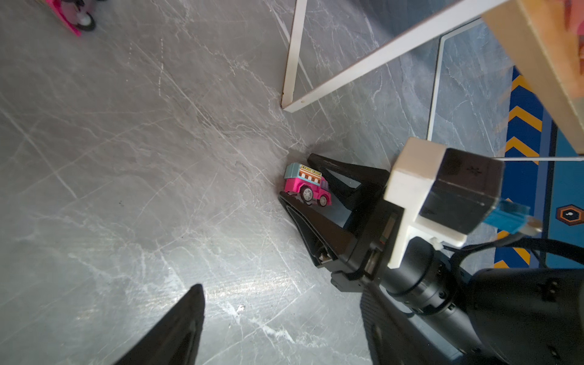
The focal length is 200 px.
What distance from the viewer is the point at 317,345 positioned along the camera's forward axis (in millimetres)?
251

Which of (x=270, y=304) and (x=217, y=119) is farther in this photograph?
(x=270, y=304)

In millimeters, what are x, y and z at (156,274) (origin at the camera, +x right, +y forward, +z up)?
(-103, 164, -72)

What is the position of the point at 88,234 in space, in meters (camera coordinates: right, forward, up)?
(-0.136, 0.142, -0.036)

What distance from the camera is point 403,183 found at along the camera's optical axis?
0.136m

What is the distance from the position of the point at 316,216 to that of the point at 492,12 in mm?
144

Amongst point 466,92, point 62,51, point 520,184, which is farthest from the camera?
point 520,184

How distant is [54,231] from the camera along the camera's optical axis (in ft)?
0.440

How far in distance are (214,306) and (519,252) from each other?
0.796 meters

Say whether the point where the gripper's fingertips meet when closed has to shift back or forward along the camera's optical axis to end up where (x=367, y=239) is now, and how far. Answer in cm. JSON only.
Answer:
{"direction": "forward", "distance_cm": 6.9}

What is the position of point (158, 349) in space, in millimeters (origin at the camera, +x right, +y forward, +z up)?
(-38, 61, -47)

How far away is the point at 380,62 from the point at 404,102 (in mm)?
238

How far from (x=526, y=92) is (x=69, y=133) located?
0.948 meters

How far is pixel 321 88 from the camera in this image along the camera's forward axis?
0.512ft

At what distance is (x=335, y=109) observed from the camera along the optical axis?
0.247m

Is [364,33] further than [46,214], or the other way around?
[364,33]

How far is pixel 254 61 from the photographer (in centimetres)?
19.5

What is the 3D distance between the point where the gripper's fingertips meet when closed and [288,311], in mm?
160

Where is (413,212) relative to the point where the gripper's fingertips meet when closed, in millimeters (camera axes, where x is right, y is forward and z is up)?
(92, 50, 29)

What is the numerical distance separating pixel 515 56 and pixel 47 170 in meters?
0.274

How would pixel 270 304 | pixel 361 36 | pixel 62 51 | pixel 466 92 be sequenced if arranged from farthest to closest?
1. pixel 466 92
2. pixel 361 36
3. pixel 270 304
4. pixel 62 51

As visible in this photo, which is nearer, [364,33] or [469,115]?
[364,33]

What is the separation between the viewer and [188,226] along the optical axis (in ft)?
0.569

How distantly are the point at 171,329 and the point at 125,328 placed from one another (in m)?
0.135

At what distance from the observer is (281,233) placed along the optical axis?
8.58 inches

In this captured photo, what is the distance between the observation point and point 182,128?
0.168 metres

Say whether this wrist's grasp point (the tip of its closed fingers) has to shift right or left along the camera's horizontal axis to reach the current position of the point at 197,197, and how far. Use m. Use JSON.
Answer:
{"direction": "left", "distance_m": 0.074}
